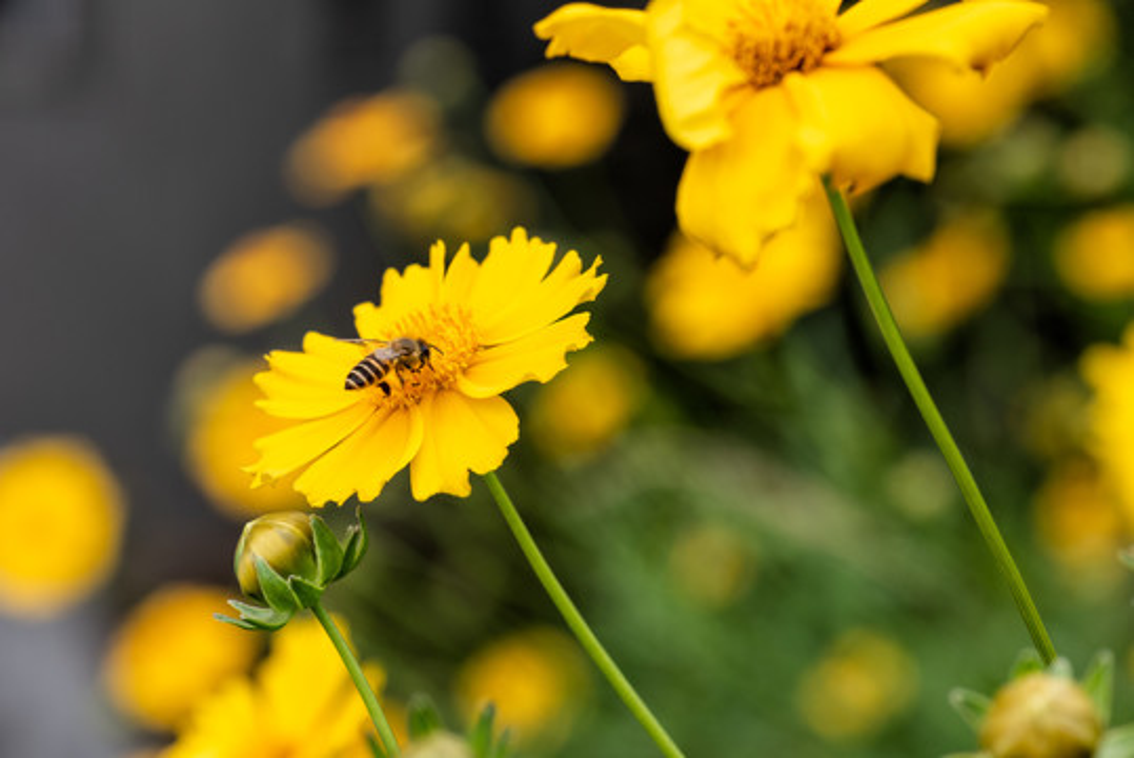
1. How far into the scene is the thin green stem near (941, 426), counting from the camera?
The thin green stem near (941, 426) sits about 209 millimeters away.
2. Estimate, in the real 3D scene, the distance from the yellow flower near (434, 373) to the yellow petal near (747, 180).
It comes to 55 millimeters.
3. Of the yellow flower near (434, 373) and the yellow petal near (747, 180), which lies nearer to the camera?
The yellow petal sits closer.
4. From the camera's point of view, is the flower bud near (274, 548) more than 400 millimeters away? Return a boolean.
False
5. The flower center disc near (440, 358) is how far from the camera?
Roughly 259 millimeters.
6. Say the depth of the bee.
Estimated at 254 millimeters.
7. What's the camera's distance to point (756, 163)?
About 225 millimeters from the camera.
